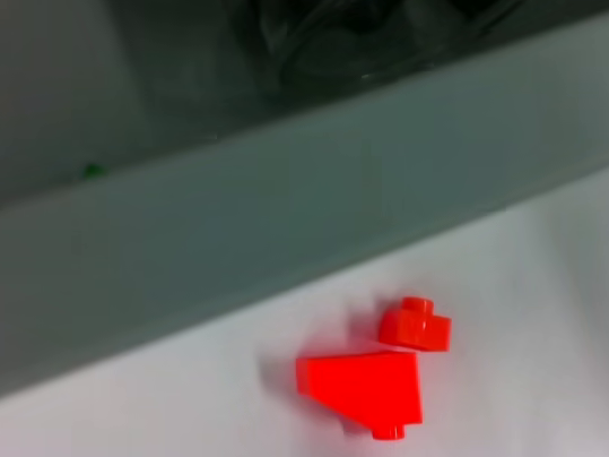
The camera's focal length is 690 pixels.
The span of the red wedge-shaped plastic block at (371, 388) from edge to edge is 2 cm.
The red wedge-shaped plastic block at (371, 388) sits 19 cm from the camera.
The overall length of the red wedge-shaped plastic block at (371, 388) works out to 3 cm.
